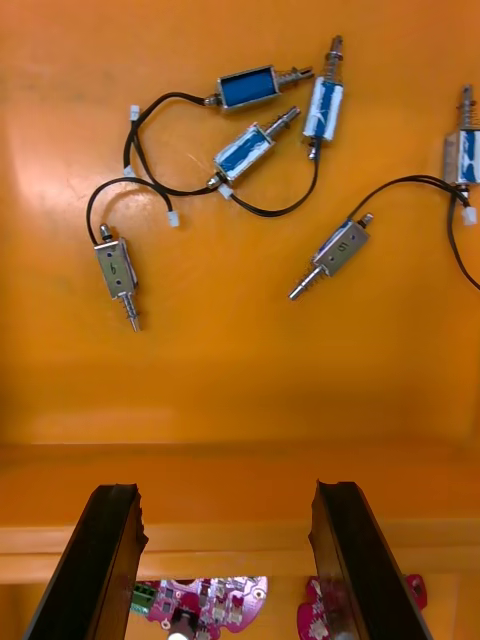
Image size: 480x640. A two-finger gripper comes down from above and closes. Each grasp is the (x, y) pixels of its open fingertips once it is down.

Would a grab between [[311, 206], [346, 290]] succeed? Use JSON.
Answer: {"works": true}

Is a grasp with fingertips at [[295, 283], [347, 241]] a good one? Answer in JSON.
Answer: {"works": false, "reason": "too_narrow"}

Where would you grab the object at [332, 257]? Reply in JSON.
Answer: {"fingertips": [[297, 240], [343, 285]]}

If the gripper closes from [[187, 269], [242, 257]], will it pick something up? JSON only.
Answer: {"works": false, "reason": "misses"}

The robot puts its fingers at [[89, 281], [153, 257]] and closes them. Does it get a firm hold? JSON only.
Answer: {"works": true}

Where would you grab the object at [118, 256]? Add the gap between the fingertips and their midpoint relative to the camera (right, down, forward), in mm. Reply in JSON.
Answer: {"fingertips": [[97, 296], [158, 278]], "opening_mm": 36, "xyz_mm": [-58, -13, 221]}

